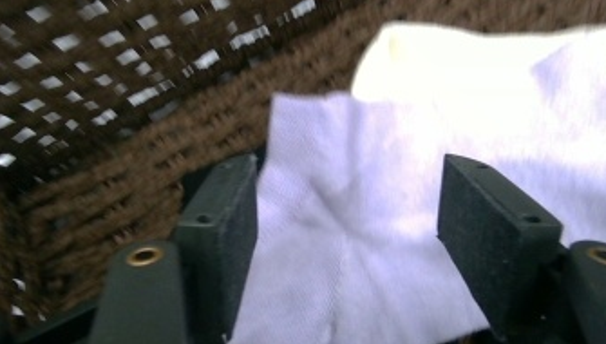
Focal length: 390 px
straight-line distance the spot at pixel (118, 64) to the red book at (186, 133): Not in the image
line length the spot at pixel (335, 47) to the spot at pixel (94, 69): 10.0 centimetres
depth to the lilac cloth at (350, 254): 12.0 centimetres
